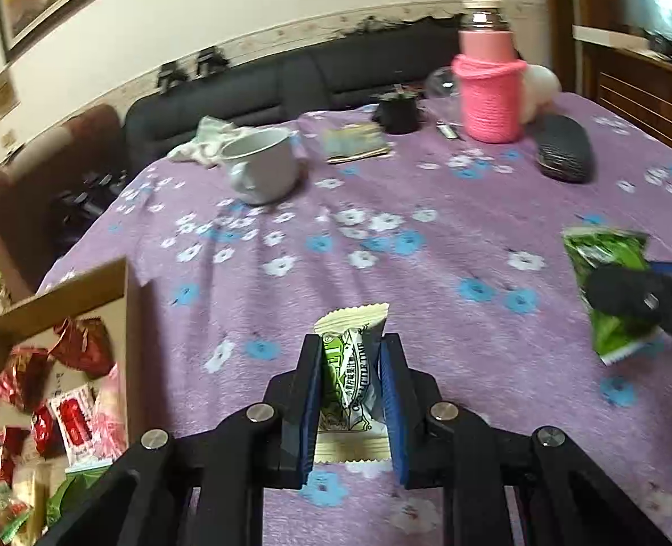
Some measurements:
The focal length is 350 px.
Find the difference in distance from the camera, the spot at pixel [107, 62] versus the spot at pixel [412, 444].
1.24 m.

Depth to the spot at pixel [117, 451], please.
0.15 m.

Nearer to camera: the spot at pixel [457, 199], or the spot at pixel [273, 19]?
The spot at pixel [457, 199].

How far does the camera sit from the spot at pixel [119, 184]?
1.31 m.

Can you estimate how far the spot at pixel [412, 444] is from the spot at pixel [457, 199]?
0.27 m.

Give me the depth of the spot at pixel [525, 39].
1.29 m.

